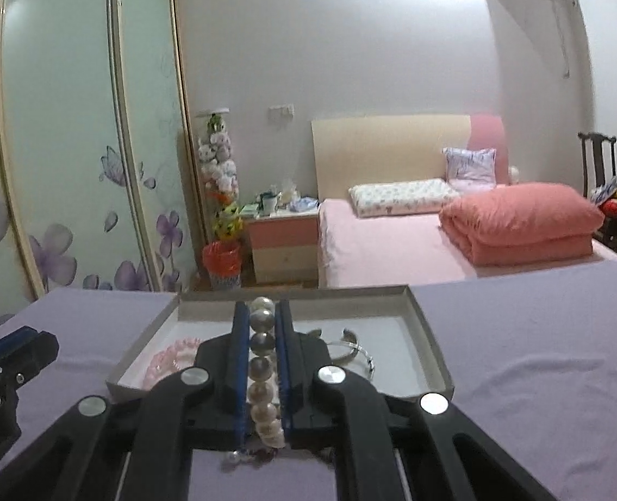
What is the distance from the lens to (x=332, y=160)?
7.207 ft

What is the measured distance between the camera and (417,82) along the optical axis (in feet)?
6.768

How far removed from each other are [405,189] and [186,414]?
208.8 centimetres

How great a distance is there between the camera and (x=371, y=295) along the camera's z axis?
17.41 inches

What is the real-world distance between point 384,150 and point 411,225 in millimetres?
723

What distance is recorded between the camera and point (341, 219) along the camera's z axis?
1875mm

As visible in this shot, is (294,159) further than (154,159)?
Yes

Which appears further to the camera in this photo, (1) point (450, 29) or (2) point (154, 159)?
(1) point (450, 29)

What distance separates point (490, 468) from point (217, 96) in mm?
2449

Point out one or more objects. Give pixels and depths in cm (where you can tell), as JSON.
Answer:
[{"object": "shallow grey tray", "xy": [426, 332], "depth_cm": 34.5}, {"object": "white pearl bracelet", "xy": [263, 364]}]

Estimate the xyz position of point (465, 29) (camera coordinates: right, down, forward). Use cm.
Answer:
(124.6, -159.7, 190.0)

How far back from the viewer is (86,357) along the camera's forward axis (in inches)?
13.85

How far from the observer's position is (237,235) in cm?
220.8

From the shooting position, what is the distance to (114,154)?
1323 millimetres

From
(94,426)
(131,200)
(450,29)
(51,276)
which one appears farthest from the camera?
(450,29)

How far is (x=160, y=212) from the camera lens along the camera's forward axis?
175.7 cm

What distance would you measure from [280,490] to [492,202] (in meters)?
1.337

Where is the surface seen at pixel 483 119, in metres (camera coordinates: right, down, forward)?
(1.310, -0.912, 2.067)
